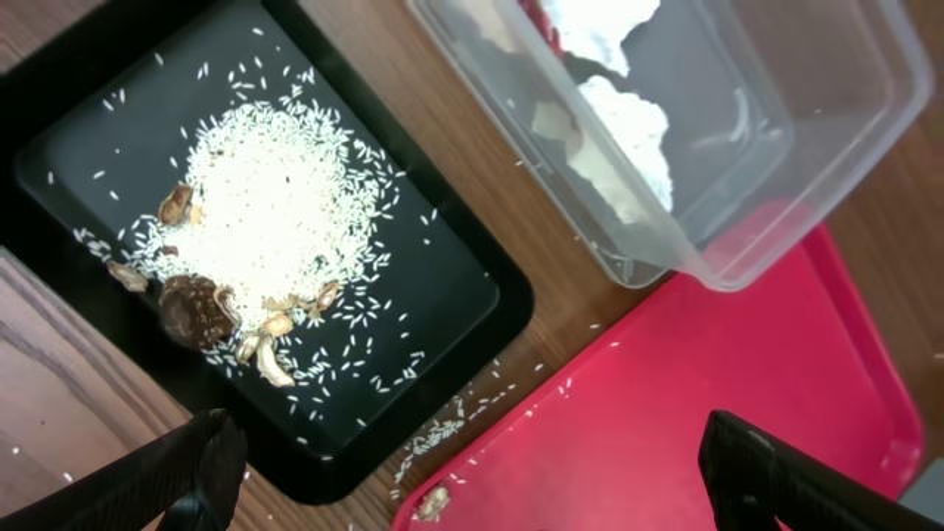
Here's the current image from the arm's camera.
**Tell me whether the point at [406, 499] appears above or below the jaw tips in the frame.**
In the frame, the point at [406, 499] is below the jaw tips.

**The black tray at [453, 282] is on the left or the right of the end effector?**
Hmm, left.

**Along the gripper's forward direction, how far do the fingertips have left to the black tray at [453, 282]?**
Around 212 millimetres to go.

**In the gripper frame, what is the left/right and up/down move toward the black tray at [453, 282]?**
Shift 12 millimetres to the left and 78 millimetres down.

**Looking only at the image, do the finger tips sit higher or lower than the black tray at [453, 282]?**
In the image, the finger tips appear lower than the black tray at [453, 282].

